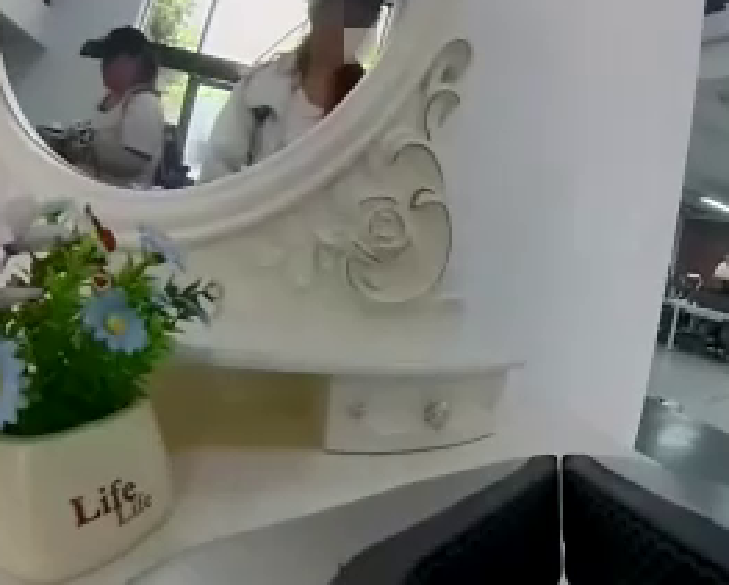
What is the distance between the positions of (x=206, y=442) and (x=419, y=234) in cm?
28.0

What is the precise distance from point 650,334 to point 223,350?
69.0cm

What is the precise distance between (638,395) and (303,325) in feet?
2.038

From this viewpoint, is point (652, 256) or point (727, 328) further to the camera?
point (727, 328)

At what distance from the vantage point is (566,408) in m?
0.606

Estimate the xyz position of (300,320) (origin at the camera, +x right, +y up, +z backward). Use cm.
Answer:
(-6.3, -2.7, -44.3)

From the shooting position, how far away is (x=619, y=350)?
2.036 feet

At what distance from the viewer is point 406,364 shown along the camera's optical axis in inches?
13.41

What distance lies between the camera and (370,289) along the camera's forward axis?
45.4 centimetres

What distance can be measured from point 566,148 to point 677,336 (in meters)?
5.009

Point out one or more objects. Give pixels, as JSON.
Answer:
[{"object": "pot", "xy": [62, 489]}]

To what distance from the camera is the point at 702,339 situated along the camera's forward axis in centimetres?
388.6

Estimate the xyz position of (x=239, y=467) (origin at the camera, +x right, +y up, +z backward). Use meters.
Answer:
(-0.100, -0.129, -0.332)

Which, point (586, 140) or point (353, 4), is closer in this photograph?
point (353, 4)

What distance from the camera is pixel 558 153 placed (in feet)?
1.692

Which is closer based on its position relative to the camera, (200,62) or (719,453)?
(200,62)

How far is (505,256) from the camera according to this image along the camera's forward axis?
524 mm

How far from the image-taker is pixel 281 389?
1.393 ft
